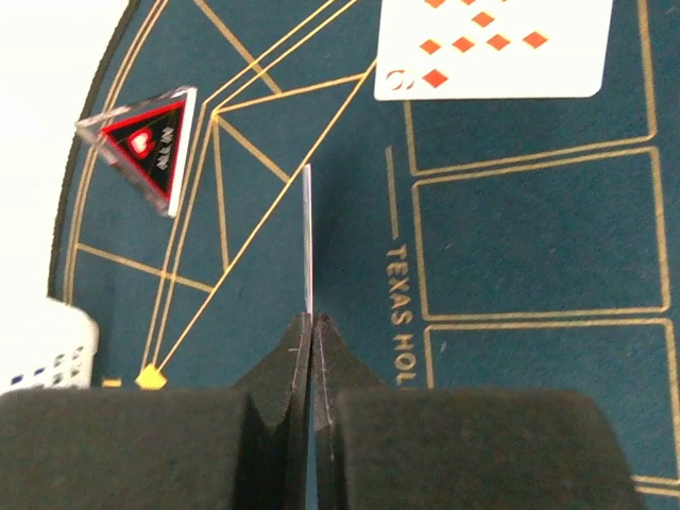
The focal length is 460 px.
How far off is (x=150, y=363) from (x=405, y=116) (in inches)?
7.67

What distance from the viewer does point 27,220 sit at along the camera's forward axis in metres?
0.298

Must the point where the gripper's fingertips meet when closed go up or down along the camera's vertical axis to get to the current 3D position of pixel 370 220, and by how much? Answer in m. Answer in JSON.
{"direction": "up", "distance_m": 0.036}

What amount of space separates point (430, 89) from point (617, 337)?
0.405 ft

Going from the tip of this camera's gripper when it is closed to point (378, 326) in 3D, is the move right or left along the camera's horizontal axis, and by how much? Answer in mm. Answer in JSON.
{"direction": "right", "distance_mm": 26}

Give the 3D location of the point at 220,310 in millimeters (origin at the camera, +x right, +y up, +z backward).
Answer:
(-64, -30, -240)

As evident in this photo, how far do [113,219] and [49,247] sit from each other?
0.200 ft

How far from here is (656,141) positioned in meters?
0.169

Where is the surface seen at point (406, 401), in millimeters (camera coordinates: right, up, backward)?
(5, -11, -34)

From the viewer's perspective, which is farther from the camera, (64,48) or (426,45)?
(64,48)

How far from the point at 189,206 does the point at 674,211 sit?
0.713 feet

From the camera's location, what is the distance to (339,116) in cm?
21.3

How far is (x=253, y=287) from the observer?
23.2 centimetres

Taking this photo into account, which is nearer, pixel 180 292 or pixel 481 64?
pixel 481 64

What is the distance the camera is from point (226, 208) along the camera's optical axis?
0.237 m

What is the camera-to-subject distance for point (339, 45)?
213mm

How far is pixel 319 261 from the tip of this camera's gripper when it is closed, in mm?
72

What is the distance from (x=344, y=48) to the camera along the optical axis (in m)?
0.212

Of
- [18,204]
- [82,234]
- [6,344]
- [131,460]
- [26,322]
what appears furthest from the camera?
[18,204]

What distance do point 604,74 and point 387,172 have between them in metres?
0.089

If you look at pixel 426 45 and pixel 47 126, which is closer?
pixel 426 45

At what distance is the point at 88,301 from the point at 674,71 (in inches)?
12.27

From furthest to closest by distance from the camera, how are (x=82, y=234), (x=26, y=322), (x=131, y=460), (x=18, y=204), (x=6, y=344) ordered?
(x=18, y=204) → (x=82, y=234) → (x=26, y=322) → (x=6, y=344) → (x=131, y=460)

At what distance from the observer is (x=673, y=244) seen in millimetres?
167

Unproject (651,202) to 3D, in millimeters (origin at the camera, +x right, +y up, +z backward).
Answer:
(113, 19, -170)

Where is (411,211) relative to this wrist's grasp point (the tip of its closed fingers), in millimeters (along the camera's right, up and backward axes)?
(39, 39, -53)

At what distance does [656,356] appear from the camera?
0.170 metres
